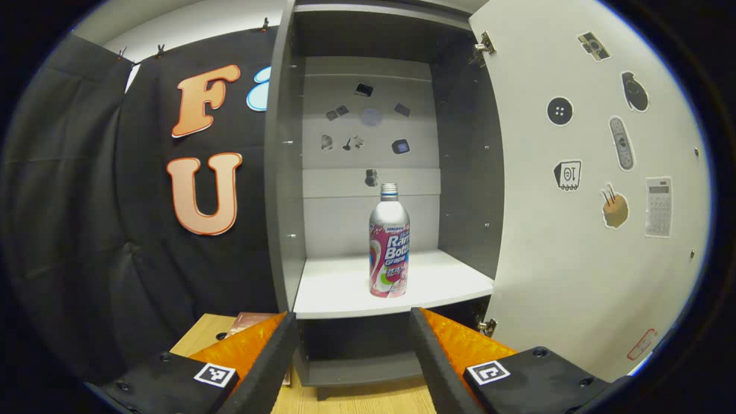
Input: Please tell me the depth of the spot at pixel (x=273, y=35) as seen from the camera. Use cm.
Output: 74.3cm, roughly.
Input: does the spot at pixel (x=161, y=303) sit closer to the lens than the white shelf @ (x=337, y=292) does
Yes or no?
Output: No.
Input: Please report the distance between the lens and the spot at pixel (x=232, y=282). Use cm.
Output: Close to 76.6cm.
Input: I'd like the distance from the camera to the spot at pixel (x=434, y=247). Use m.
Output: Roughly 0.655m from the viewpoint.
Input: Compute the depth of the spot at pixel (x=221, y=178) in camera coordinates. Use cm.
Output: Maybe 72.7cm.
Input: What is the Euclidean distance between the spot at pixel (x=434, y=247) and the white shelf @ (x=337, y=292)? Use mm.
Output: About 360mm, straight-line.
